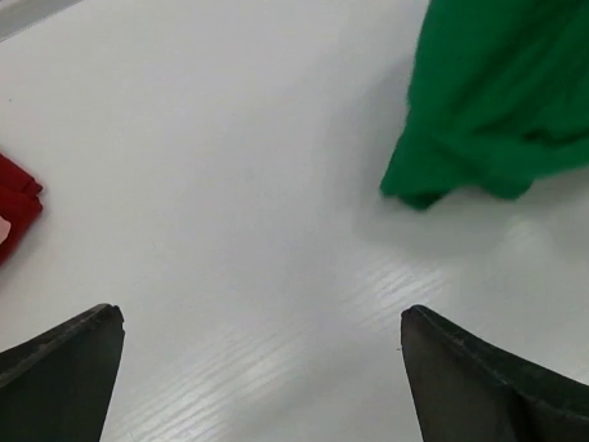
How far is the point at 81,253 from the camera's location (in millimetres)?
328

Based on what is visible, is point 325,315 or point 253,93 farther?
point 253,93

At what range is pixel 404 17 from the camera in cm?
38.6

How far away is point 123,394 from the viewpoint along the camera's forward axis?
30.0 centimetres

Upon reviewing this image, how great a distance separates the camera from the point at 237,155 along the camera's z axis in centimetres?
35.1

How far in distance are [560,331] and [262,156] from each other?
0.223 meters

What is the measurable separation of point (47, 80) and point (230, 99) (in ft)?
0.447

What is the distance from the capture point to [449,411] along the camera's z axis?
0.108 metres

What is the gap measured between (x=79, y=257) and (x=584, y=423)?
1.051ft

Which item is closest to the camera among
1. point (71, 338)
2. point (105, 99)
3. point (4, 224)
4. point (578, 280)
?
point (71, 338)

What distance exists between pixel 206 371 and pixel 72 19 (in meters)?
0.283

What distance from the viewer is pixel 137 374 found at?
304mm

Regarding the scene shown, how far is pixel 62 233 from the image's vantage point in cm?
33.3

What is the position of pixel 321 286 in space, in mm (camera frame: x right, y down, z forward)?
(17, 42, 322)

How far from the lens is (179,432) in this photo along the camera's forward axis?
29.3 centimetres

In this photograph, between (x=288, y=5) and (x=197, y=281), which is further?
(x=288, y=5)

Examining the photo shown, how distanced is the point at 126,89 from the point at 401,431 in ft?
0.974

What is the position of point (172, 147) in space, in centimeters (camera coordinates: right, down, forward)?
(-8.5, -5.1, 35.3)

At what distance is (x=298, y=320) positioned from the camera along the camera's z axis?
31.5 cm

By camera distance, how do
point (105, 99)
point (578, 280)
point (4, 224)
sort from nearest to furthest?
point (4, 224), point (578, 280), point (105, 99)

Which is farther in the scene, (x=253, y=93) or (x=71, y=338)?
(x=253, y=93)

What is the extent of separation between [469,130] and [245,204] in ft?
0.480

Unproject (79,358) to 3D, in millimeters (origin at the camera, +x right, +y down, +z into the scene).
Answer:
(-51, 33, 116)
